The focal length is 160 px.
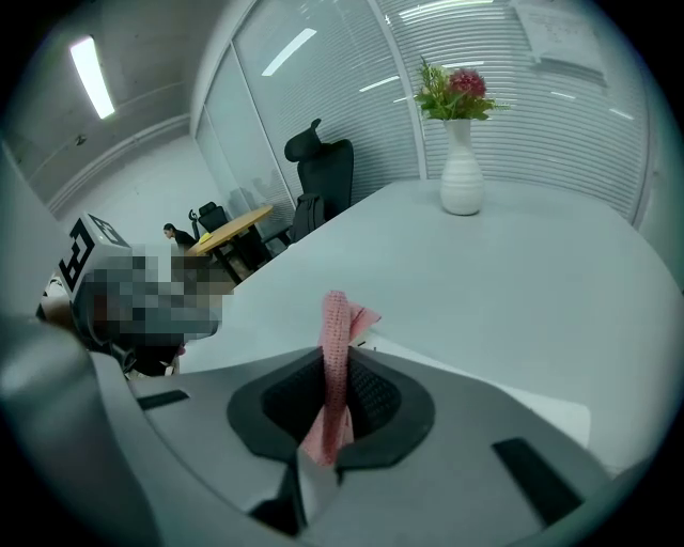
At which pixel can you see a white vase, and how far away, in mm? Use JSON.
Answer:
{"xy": [465, 176], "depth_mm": 252}

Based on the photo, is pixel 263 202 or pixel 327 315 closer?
pixel 327 315

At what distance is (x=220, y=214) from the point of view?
102.48 inches

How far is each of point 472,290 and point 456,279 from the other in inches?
1.02

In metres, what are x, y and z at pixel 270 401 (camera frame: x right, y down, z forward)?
(-0.027, 0.053, 0.051)

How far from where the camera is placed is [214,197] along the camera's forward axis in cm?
250.1

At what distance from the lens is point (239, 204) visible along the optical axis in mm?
2217

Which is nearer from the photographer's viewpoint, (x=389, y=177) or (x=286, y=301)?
(x=286, y=301)

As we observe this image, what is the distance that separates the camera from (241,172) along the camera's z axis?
163.4 centimetres

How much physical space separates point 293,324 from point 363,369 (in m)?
0.154

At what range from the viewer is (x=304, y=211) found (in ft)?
2.951

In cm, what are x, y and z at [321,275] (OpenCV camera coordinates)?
(-3.1, 1.1, 28.2)

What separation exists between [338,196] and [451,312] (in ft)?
2.617

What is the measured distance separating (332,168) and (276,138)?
713 millimetres

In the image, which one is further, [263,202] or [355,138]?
[263,202]

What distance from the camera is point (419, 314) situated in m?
0.166

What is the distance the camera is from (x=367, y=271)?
0.829ft

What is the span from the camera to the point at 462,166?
0.809 ft
